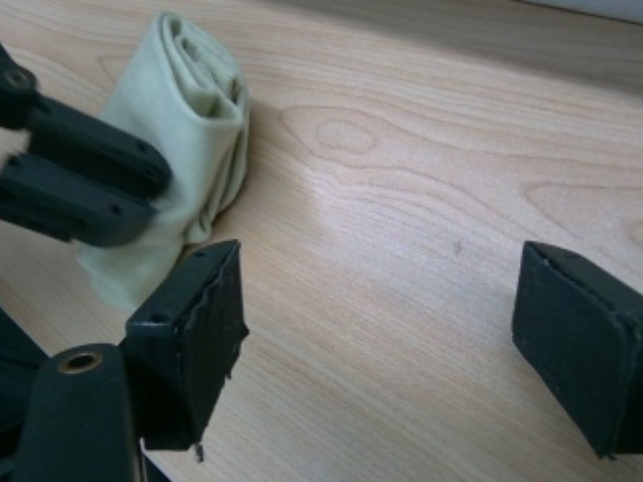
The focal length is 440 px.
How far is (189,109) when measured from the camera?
0.434ft

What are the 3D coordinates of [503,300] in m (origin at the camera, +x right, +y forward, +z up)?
(0.052, 0.122, -0.017)

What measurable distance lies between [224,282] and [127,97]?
0.11 metres

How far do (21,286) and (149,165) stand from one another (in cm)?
11.0

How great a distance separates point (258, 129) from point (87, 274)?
0.312ft

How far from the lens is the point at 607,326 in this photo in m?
0.07

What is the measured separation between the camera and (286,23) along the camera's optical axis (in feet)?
0.63

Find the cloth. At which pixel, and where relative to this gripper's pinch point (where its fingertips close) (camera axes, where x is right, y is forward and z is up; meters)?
(187, 121), offset (-0.055, 0.024, 0.043)

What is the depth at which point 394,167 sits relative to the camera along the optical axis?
5.84 inches

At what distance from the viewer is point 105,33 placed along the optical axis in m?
0.24

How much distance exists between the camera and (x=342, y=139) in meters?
0.16

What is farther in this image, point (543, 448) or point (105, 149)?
point (105, 149)

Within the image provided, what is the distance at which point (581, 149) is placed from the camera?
0.413 feet

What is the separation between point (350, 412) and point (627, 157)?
10.9 cm

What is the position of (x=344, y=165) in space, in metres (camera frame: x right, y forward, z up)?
(0.008, 0.157, 0.027)

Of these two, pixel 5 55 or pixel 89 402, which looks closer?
pixel 89 402

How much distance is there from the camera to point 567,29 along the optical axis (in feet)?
0.46

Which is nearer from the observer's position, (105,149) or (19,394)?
(105,149)
